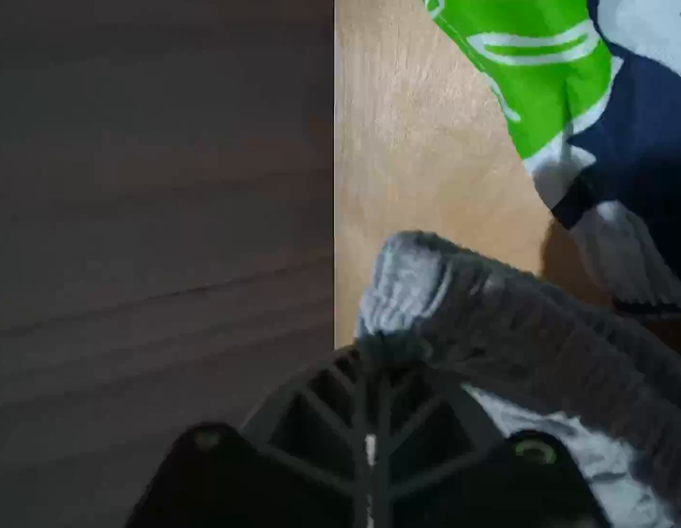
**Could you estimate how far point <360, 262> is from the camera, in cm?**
29.5 centimetres.

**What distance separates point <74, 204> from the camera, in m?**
0.730 metres.

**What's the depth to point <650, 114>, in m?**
0.088 metres.

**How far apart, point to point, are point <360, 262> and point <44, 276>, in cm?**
68.7 centimetres.

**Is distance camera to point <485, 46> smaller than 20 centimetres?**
Yes.

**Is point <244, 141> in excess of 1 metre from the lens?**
No.

